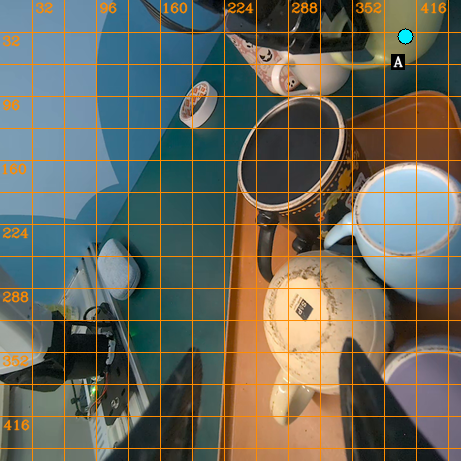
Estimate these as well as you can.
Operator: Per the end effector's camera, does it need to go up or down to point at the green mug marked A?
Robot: Shift up, then it points at the green mug marked A.
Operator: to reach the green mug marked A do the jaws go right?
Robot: yes
